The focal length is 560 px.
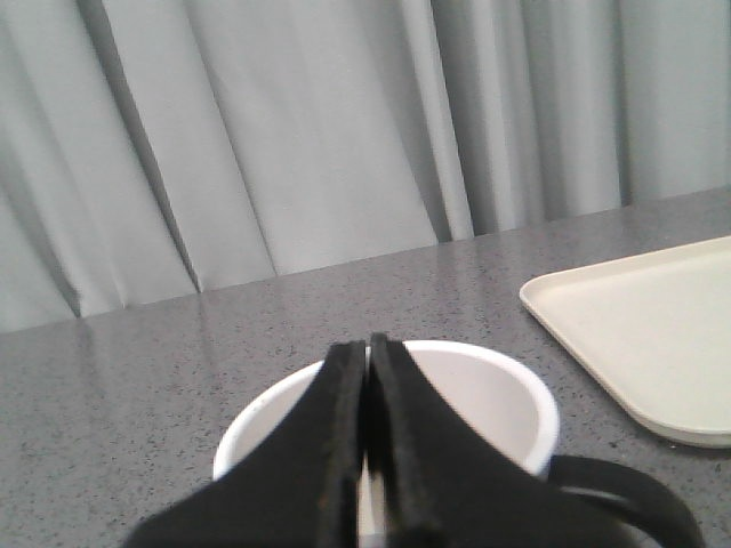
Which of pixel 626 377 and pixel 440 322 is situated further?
pixel 440 322

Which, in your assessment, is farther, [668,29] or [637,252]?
[668,29]

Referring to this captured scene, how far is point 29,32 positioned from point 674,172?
0.706 meters

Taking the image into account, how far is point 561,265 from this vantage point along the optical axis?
497 millimetres

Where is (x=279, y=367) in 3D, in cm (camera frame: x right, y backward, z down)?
(-6.4, -41.2, 8.7)

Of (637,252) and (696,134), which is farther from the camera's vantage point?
(696,134)

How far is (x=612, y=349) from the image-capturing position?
13.19 inches

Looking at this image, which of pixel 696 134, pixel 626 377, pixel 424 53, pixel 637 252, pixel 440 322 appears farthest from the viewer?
pixel 696 134

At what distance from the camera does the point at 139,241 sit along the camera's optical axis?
0.617 m

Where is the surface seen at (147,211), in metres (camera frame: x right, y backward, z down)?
(-0.237, -0.610, -0.040)

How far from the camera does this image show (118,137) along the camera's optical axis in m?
0.589

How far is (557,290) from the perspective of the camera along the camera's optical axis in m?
0.432

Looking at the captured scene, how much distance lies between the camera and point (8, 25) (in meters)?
0.556

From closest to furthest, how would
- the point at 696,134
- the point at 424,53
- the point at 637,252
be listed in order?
1. the point at 637,252
2. the point at 424,53
3. the point at 696,134

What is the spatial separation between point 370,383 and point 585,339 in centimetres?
28.1

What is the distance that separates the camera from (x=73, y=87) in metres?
0.570

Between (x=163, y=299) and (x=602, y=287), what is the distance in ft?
1.511

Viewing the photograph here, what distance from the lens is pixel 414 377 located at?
9.9cm

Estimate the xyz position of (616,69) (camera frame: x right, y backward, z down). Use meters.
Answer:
(0.281, -0.636, -0.202)

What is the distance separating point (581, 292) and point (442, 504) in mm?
393

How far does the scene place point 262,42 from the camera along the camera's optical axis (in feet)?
1.942

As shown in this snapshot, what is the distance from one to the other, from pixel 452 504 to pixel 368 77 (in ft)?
1.872

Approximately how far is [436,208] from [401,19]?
0.680 ft
